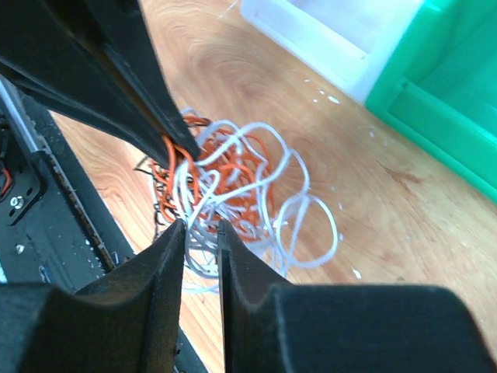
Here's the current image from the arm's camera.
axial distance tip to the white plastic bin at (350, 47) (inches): 4
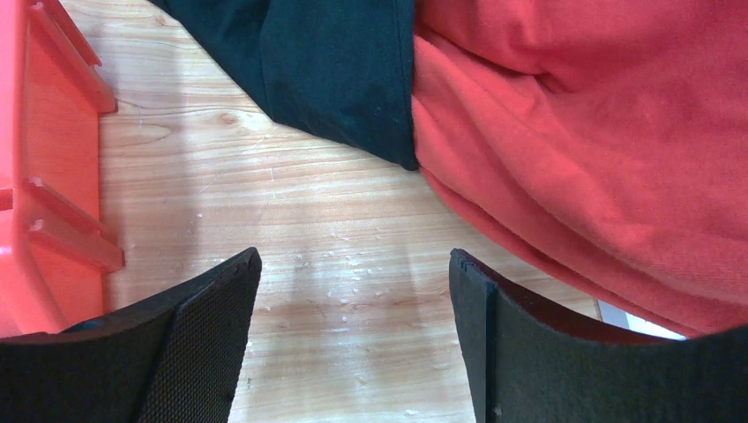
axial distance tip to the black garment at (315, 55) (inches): 4
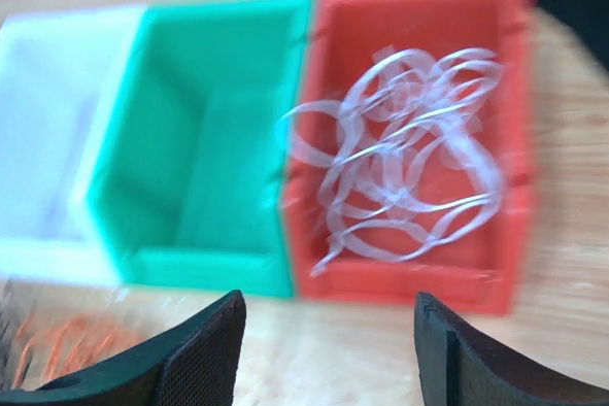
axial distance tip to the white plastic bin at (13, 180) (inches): 6
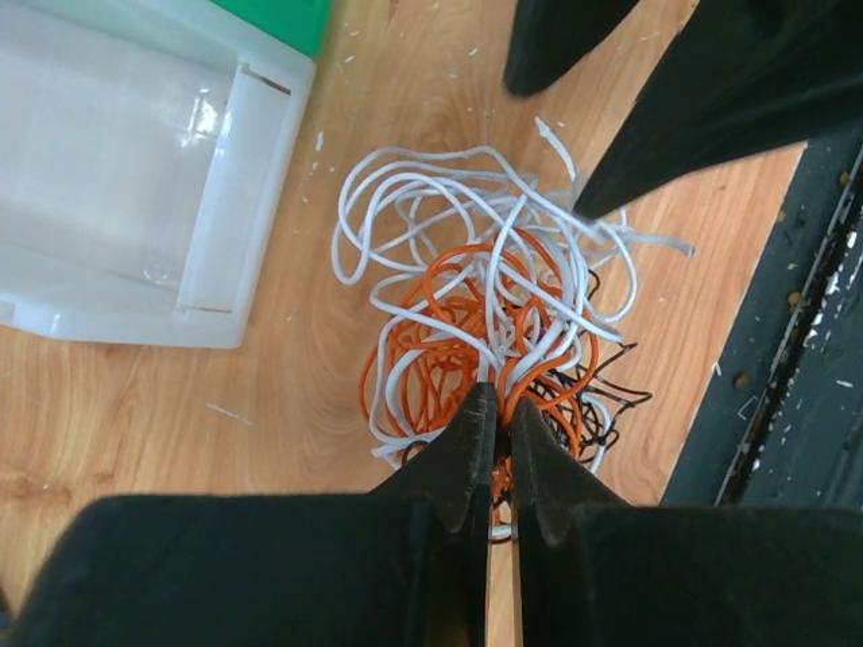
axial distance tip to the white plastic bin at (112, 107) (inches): 6
